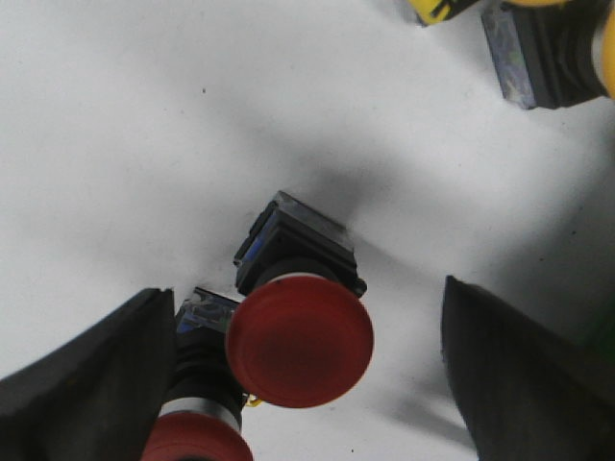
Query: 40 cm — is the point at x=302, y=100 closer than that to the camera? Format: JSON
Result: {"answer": true}
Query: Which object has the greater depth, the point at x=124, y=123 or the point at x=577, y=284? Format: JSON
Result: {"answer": "point at x=577, y=284"}
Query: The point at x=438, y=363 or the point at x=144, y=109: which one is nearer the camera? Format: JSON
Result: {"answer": "point at x=144, y=109"}
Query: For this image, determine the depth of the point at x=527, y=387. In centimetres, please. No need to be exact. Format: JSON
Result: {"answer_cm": 8}
